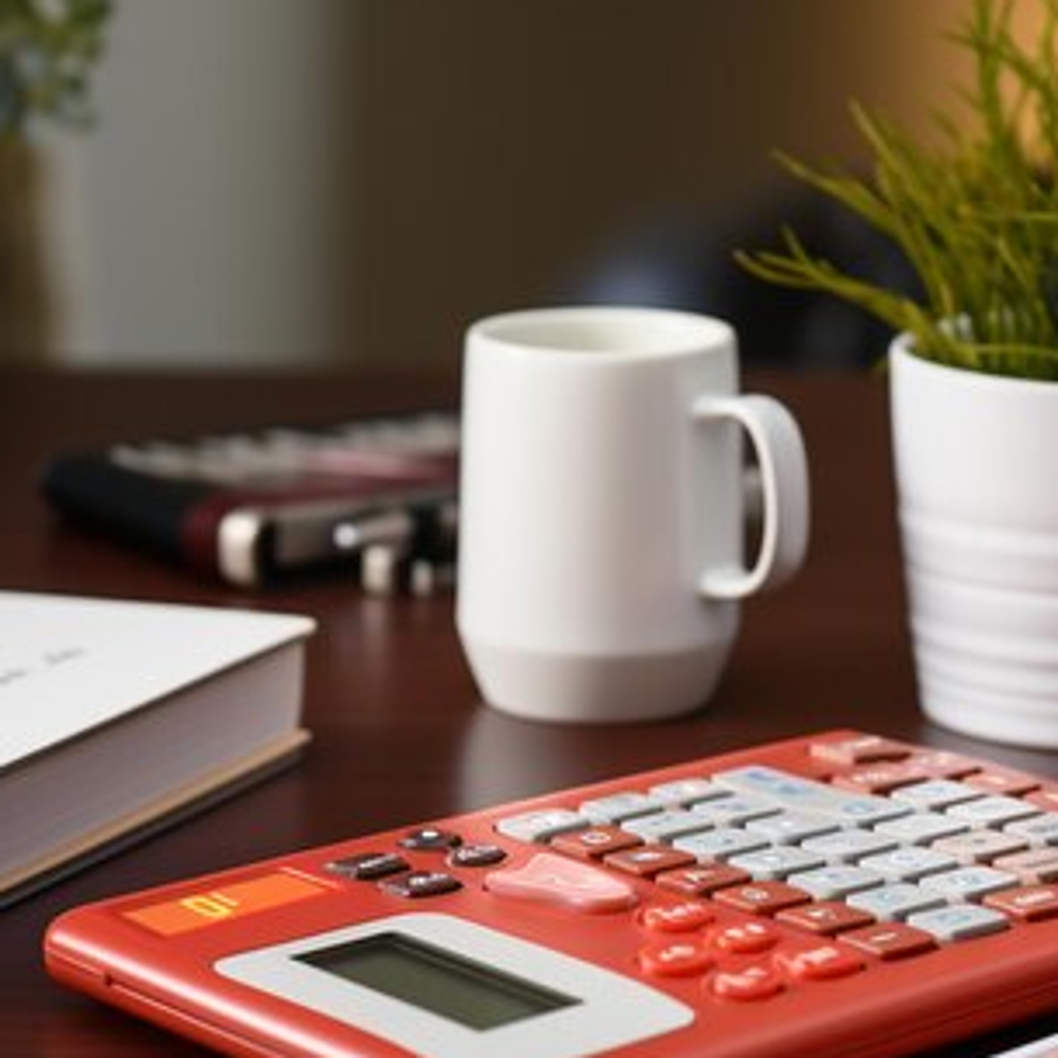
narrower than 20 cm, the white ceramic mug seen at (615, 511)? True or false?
True
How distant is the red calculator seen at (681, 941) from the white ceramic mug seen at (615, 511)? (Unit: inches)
About 8.1 in apart.
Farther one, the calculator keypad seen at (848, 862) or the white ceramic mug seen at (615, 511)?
The white ceramic mug is more distant.
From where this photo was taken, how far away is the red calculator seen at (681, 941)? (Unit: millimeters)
The red calculator seen at (681, 941) sits about 835 mm away.
